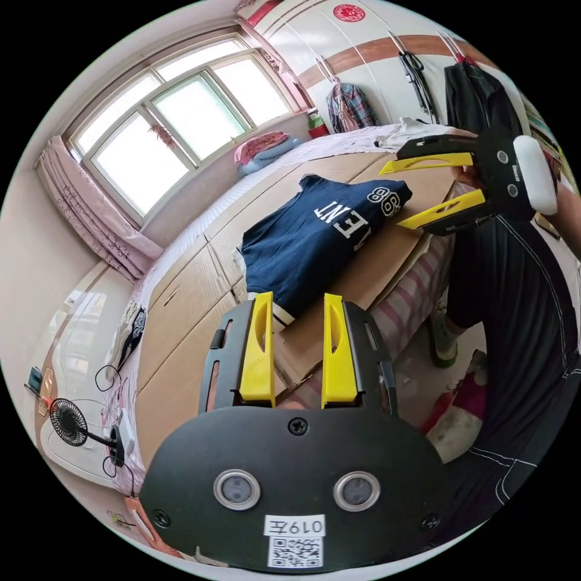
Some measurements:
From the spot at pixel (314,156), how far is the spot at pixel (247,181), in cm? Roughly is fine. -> About 82 centimetres.
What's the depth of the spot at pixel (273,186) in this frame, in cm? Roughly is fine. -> About 80 centimetres.
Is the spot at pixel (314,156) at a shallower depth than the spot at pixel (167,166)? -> Yes.
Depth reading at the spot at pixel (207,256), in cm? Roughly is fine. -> About 66 centimetres.
